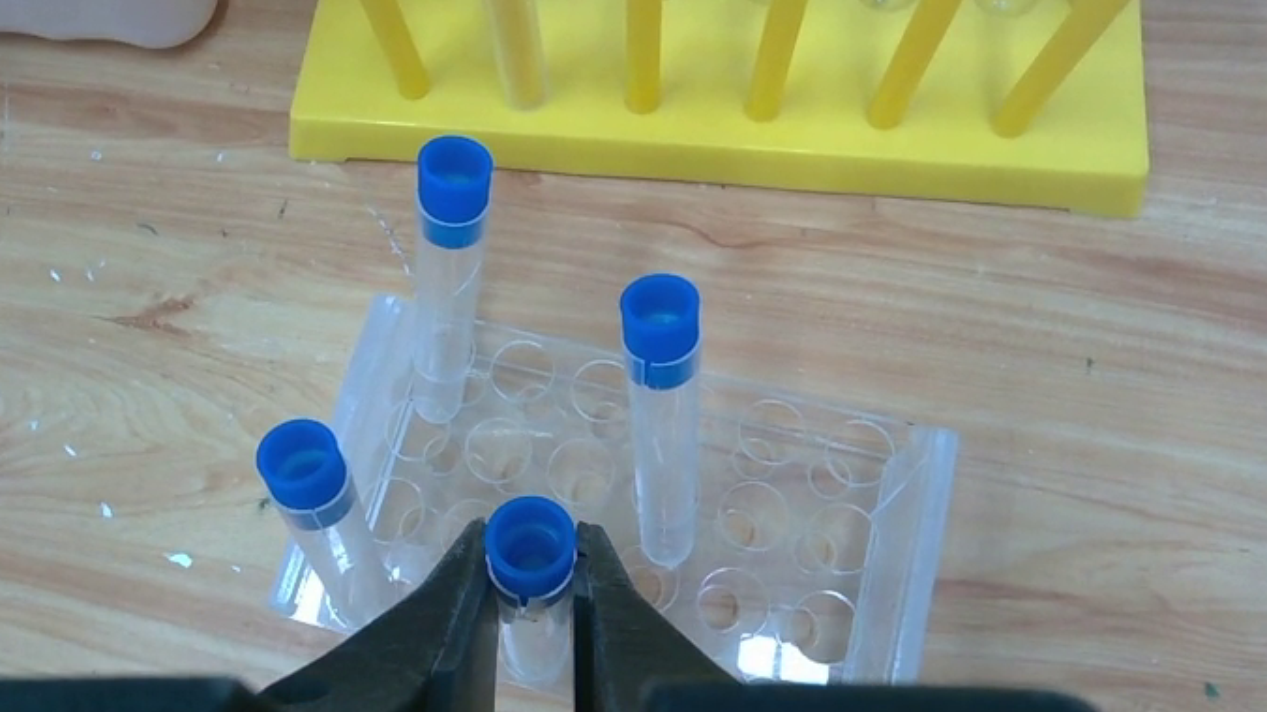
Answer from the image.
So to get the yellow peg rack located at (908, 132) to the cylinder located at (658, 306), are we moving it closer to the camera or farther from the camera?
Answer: closer
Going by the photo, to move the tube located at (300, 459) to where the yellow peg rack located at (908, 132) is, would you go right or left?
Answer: right
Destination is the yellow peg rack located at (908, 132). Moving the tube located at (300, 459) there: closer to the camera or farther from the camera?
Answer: farther
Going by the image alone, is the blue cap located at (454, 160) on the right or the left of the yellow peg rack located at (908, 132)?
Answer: left
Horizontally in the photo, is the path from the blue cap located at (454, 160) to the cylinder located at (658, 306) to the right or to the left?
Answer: right
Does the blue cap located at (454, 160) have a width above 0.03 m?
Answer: no
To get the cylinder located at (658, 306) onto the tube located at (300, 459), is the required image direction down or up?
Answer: down
